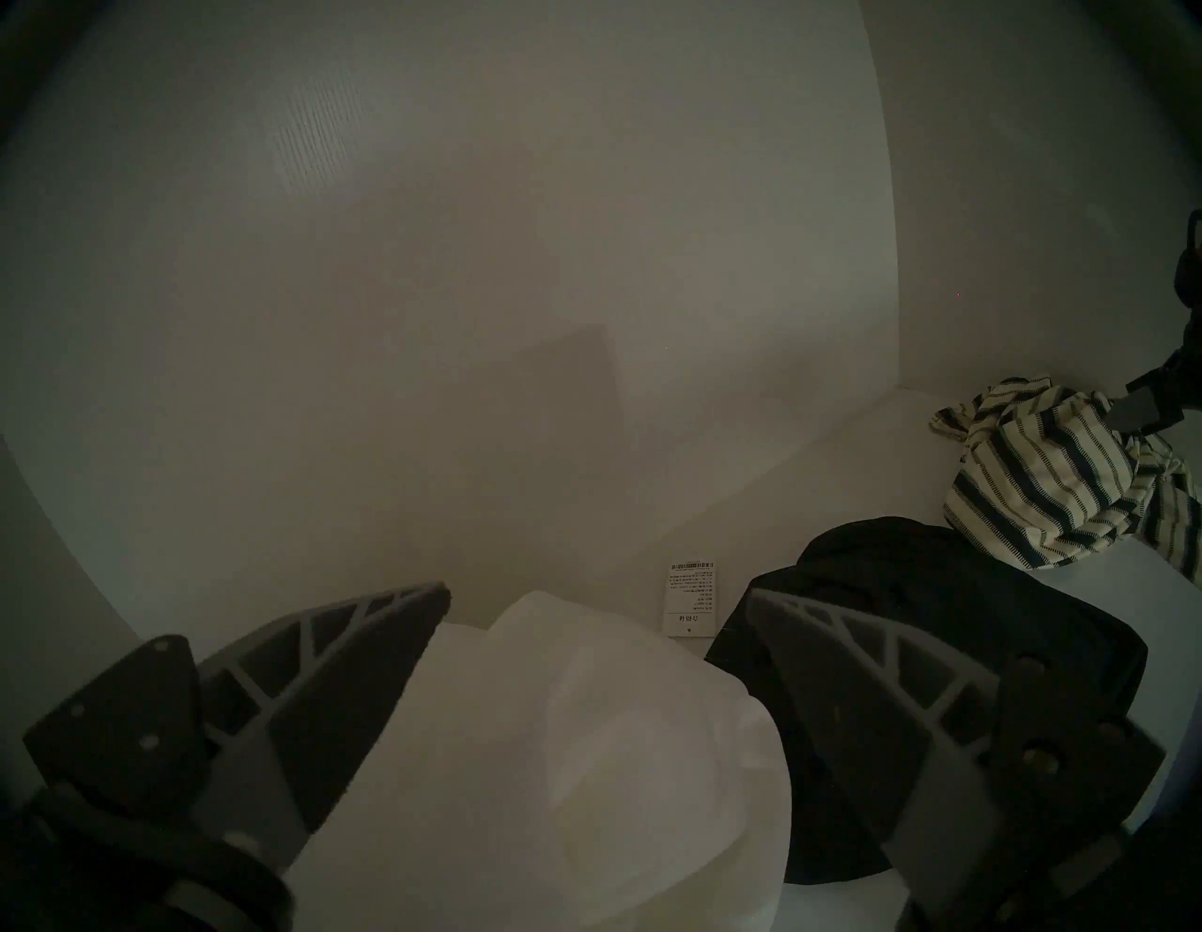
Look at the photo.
For the printed paper tag at <693, 598>, the width is 52 millimetres.
